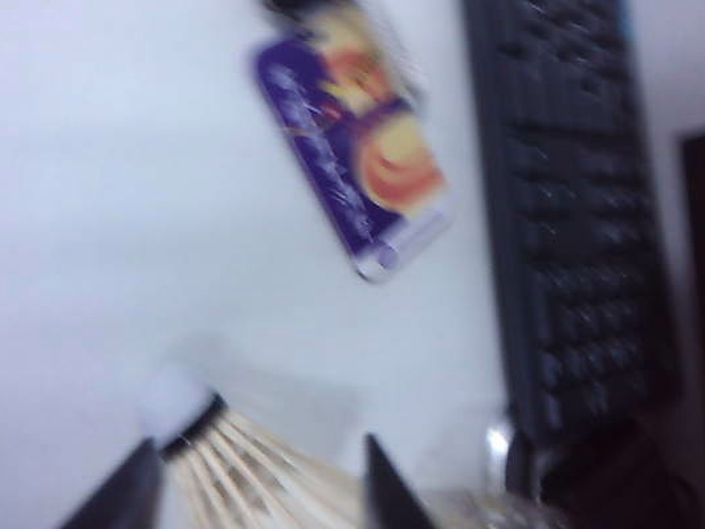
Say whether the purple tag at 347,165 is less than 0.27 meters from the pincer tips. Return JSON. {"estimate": true}
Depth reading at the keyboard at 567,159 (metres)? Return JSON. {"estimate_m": 0.315}
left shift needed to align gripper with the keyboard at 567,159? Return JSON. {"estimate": false}
